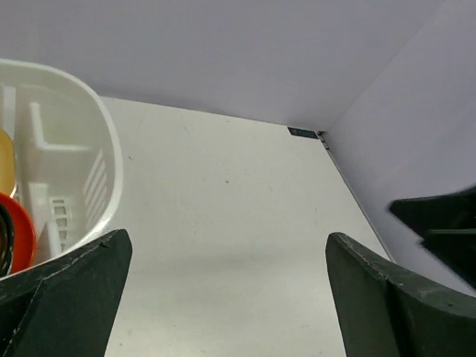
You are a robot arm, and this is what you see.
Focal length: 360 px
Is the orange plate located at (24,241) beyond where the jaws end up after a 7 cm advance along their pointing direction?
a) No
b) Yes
b) Yes
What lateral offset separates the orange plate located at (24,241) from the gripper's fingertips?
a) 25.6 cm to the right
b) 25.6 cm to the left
b) 25.6 cm to the left
